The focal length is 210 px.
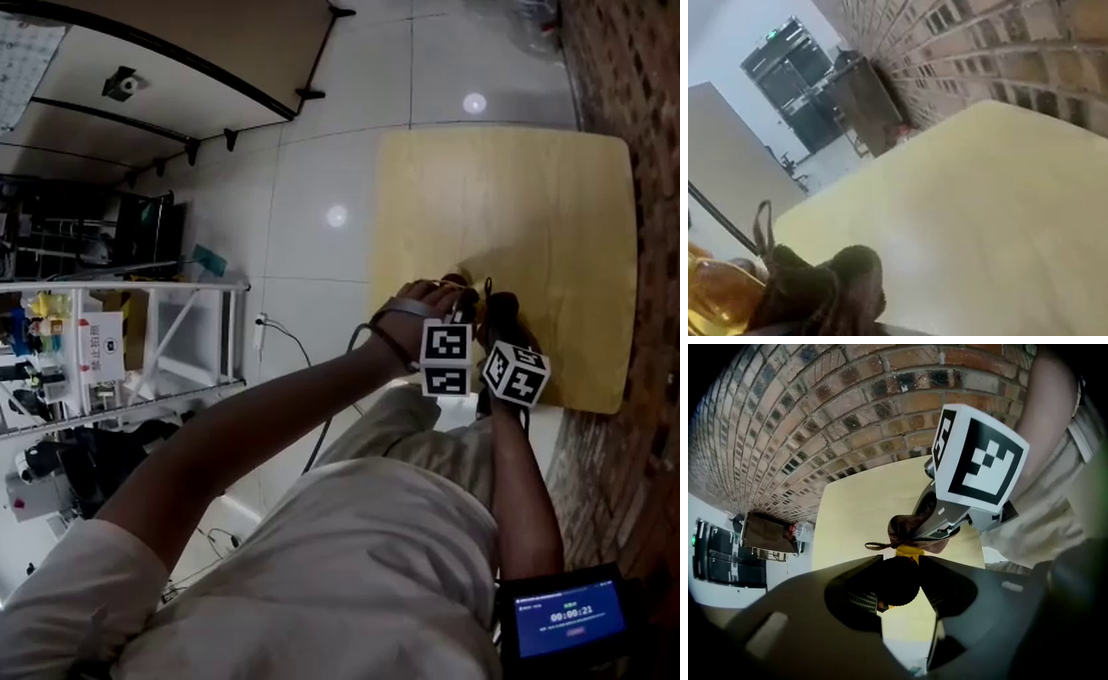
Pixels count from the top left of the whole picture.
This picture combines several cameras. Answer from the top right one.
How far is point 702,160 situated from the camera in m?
1.15

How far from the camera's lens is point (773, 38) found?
13.930 ft

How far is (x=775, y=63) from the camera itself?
446.8cm

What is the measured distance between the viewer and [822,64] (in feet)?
15.62

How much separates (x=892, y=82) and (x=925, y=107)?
0.70 metres

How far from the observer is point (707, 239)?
3.715 ft

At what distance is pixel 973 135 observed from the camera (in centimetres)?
37.5

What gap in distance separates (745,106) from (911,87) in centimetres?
515.9

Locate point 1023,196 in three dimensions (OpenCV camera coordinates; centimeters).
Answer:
(13.0, 2.4, 21.2)

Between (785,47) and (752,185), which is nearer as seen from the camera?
(752,185)

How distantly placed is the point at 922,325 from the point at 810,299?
105 mm

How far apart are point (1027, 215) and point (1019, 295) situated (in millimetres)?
80

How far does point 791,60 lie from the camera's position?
179.65 inches

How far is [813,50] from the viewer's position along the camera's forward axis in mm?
4609

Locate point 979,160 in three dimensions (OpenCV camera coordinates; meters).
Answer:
(0.113, -0.013, 0.303)

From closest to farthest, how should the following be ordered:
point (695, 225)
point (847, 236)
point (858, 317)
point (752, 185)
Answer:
1. point (858, 317)
2. point (847, 236)
3. point (695, 225)
4. point (752, 185)

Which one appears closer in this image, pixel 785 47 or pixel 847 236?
pixel 847 236
